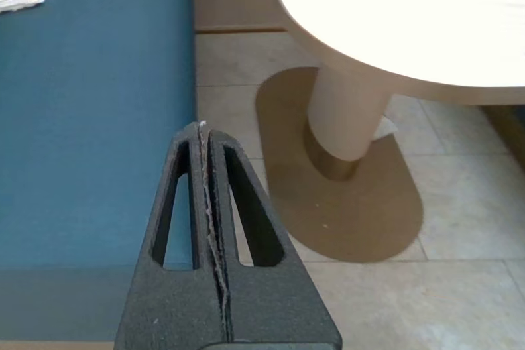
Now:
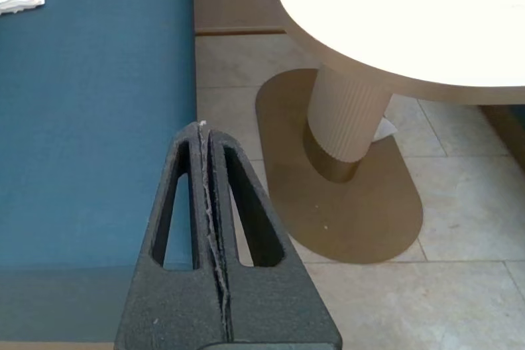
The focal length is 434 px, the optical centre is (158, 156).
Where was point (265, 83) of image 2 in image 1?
[265, 81]
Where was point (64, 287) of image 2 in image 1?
[63, 286]
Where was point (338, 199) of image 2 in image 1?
[338, 198]
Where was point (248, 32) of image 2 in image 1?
[248, 30]
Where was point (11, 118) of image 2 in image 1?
[10, 117]
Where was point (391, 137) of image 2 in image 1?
[391, 136]
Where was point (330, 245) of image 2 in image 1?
[330, 244]
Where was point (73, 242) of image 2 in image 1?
[72, 241]
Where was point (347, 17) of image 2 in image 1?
[347, 16]
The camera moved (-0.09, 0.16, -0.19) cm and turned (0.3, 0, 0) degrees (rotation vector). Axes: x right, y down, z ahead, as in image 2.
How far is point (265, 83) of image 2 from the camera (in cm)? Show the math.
Same point in image 1: (265, 81)
Lens distortion: small
With the camera's turn undone = (265, 81) rotated by (-0.3, 0, 0) degrees = (265, 83)
Disparity in x = 265 - 265 = 0 px, too small to triangulate
Depth by eye ≈ 146.9 cm
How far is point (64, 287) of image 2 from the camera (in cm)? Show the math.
Same point in image 1: (63, 286)
Lens distortion: small
With the camera's turn undone = (63, 286) rotated by (-0.3, 0, 0) degrees = (63, 288)
Disparity in x = 63 - 64 = -1 px, too small to triangulate
Depth by eye ≈ 61.7 cm
